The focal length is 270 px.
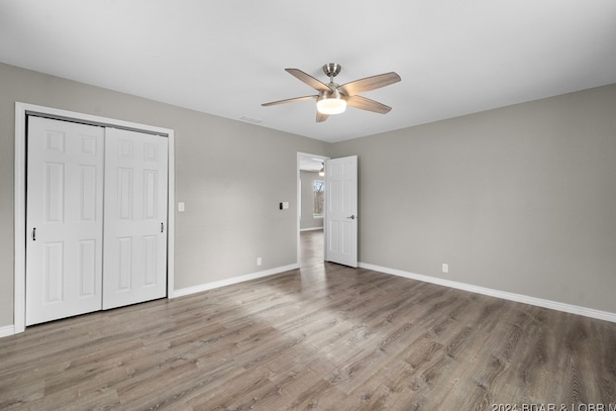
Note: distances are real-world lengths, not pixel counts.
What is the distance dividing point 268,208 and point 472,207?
3195mm

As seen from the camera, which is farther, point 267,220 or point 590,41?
point 267,220

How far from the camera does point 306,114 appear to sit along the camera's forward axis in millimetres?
3913

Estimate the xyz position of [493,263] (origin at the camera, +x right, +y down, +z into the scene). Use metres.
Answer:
(2.58, 0.80, 3.65)

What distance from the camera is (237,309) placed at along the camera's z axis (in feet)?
10.6

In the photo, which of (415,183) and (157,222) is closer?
(157,222)

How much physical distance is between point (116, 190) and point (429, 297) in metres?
4.20

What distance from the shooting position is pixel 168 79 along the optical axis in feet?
9.39

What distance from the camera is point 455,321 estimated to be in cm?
289

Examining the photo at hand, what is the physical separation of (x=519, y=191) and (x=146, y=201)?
4.81 meters

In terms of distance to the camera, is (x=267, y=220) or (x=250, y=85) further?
(x=267, y=220)

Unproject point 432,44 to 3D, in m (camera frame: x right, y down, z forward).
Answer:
(1.03, -1.33, 2.19)

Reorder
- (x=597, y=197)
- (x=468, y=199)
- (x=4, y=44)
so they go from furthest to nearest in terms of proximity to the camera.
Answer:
(x=468, y=199) → (x=597, y=197) → (x=4, y=44)

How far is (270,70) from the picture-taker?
8.65 feet

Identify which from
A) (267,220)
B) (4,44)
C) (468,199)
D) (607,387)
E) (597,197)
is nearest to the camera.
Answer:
(607,387)

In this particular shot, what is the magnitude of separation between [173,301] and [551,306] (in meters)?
4.72

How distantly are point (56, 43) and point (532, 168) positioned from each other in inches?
202

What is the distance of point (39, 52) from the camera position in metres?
2.38

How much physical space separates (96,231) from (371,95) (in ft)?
11.8

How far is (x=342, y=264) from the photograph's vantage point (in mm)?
5390

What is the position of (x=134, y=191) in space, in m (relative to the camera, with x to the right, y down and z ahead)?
(-2.13, -0.18, 3.33)

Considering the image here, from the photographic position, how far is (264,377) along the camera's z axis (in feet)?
6.55

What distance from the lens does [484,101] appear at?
337 centimetres
